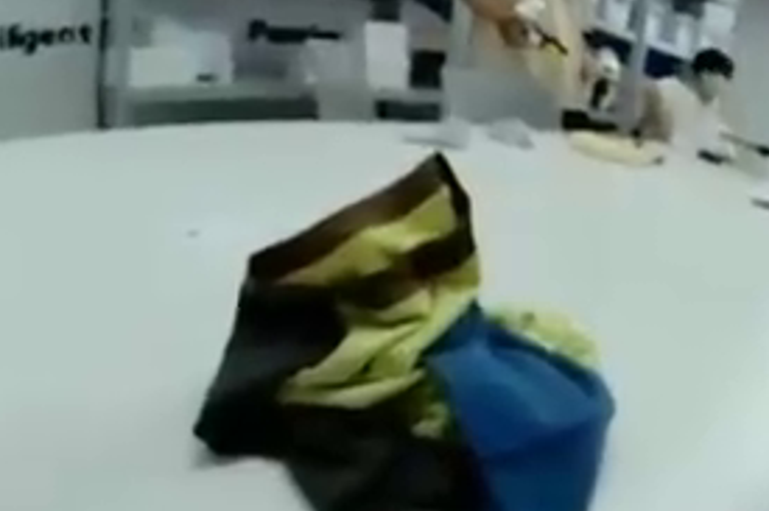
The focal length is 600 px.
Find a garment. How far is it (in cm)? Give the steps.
Position in the image: (367, 375)
Edges: (246, 275), (600, 449)
Apparent size = sqrt((600 - 246)**2 + (449 - 275)**2) = 394 px
True size ~ 19.5 cm
Depth = focal length * true size / apparent size = 600 * 19.5 / 394 = 29.7 cm
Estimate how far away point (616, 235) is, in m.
0.695
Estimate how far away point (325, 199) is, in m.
0.689
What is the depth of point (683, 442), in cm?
31.5
